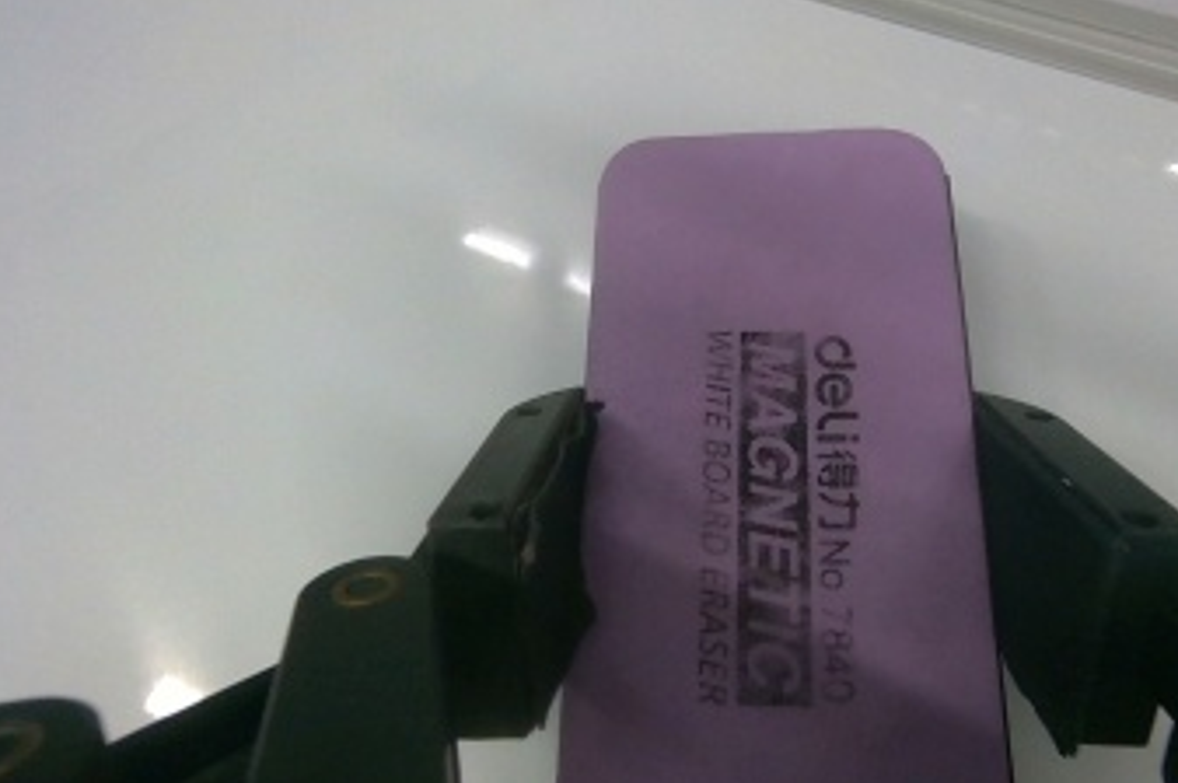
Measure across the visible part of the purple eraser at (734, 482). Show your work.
Actual size ≈ 4.3 cm
Opposite edges: (589, 482), (977, 482)
Size in the image = 977 - 589 = 388 px
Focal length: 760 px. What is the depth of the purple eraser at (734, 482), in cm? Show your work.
Depth = focal length × actual size / size in the image = 760 × 4.3 / 388 = 8.4 cm
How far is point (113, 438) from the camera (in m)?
0.14
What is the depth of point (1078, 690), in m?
0.07
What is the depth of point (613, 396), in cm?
8.9
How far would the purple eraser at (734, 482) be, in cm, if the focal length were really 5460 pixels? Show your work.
Depth = focal length × actual size / size in the image = 5460 × 4.3 / 388 = 60.5 cm
